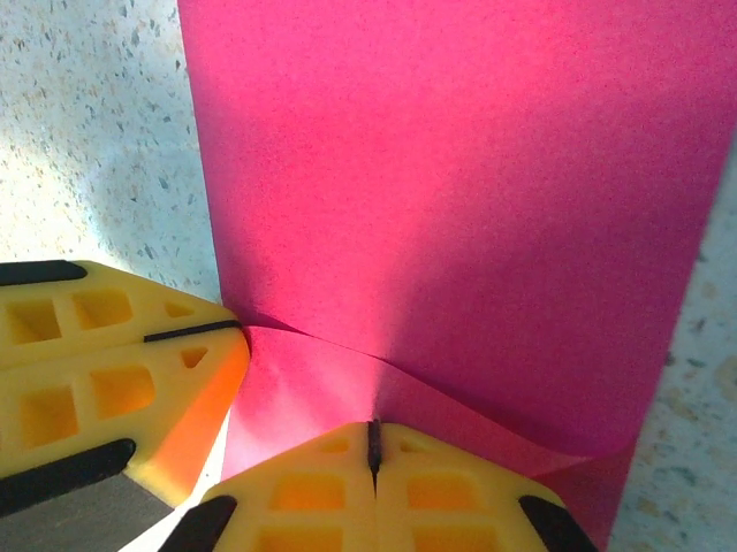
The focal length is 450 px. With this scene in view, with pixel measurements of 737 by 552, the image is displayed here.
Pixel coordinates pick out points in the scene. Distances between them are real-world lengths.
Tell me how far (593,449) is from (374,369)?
0.131 ft

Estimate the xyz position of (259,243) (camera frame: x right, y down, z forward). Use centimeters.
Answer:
(-2.5, -0.8, 10.0)

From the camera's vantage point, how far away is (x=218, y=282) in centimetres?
11.7

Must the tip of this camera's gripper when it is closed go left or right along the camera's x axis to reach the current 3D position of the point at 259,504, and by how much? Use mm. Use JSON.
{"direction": "left", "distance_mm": 17}

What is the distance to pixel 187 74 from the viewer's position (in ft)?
0.331

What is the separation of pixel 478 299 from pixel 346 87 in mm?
41

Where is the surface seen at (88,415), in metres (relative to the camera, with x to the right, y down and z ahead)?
(-0.050, 0.024, 0.079)

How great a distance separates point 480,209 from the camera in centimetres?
6.6

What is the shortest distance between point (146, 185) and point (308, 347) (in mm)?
70

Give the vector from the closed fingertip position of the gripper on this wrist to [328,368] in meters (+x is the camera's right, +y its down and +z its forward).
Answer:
(-0.010, -0.016, 0.004)

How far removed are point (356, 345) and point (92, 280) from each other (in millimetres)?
61

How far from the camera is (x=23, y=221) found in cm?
20.8

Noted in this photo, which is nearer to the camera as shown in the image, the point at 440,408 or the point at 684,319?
the point at 684,319

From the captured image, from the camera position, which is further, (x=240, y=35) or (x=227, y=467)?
(x=227, y=467)

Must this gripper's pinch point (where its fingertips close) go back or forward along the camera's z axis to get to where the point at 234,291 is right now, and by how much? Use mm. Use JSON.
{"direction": "forward", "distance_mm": 19}

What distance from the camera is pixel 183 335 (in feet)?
0.324

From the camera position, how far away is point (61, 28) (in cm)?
13.2

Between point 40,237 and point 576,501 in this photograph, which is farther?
point 40,237

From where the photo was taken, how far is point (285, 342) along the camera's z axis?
0.104 meters

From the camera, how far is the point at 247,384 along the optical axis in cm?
12.0

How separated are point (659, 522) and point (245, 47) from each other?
10.5 centimetres

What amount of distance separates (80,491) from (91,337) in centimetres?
3.0

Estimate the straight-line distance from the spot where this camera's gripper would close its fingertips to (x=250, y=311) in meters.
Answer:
0.044

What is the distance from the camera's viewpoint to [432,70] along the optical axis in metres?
0.065

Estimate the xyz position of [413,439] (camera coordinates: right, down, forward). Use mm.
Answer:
(8, 29, 81)

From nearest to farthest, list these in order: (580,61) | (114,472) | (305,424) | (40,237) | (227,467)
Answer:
(580,61)
(114,472)
(305,424)
(227,467)
(40,237)

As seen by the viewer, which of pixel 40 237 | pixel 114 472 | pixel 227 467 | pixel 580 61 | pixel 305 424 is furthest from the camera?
pixel 40 237
